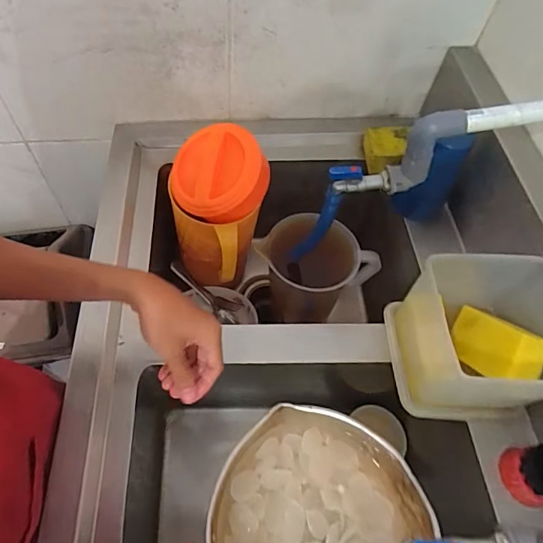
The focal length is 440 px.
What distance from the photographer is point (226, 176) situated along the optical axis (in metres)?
0.633

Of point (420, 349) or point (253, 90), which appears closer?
point (420, 349)

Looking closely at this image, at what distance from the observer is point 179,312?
0.441 meters

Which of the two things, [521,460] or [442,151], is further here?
[442,151]

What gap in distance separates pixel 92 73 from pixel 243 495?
633mm

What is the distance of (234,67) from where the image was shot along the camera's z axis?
677 mm

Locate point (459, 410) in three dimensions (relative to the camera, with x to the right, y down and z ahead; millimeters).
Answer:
(214, 154, 582)

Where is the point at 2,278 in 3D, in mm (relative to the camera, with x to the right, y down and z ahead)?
(-260, 5, 401)

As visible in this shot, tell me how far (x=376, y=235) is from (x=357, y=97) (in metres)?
0.269

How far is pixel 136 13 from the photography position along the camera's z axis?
1.858 feet

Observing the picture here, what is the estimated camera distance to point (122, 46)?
0.620 m

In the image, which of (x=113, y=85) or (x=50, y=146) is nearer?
(x=113, y=85)

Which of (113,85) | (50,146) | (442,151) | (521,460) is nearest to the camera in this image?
(521,460)

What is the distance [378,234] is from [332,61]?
34.3 centimetres

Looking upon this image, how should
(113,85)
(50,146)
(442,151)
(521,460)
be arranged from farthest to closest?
1. (50,146)
2. (113,85)
3. (442,151)
4. (521,460)

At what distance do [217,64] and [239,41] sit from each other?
0.177 feet

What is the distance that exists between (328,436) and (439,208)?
395 millimetres

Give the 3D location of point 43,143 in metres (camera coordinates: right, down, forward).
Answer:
(-0.437, -0.247, 0.769)

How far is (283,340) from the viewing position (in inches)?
24.01

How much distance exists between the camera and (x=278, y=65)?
69.1 cm

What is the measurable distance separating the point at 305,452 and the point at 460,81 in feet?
2.023

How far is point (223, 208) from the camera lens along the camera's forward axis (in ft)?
2.112

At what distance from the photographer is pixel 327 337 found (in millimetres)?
623
